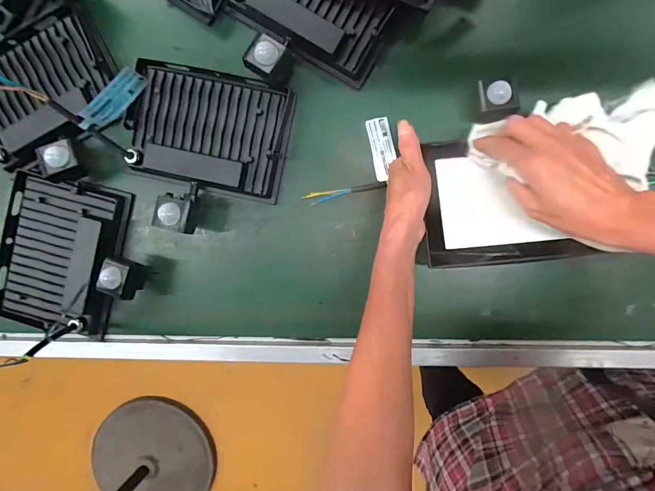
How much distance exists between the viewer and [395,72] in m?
0.44

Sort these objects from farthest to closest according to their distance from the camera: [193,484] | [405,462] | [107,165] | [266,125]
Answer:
[193,484], [107,165], [266,125], [405,462]

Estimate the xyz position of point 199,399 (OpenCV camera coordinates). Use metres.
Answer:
(-0.434, 0.524, 1.373)

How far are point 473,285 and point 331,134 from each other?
0.24 m

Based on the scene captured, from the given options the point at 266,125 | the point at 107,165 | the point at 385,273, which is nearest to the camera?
the point at 385,273

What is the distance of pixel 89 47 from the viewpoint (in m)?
0.47

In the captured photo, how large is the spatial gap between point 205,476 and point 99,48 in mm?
1303

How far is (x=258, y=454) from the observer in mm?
1433

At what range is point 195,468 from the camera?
1.30 metres

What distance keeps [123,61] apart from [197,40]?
0.288 ft

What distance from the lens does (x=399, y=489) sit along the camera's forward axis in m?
0.27

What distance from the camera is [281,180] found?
46.4 cm

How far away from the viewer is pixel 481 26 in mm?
438

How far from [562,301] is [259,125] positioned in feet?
1.30

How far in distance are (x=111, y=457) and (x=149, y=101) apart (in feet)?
3.78

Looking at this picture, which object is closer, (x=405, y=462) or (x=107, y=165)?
(x=405, y=462)

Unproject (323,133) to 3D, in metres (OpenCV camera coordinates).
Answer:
(-0.004, -0.131, 0.460)

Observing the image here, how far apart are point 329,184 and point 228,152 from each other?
12.0 cm

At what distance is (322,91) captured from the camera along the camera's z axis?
1.491ft

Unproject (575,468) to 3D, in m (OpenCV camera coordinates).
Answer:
(0.219, 0.196, 0.336)

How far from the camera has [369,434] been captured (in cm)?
27.5

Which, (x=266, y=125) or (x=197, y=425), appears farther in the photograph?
(x=197, y=425)

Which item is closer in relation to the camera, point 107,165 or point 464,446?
point 107,165
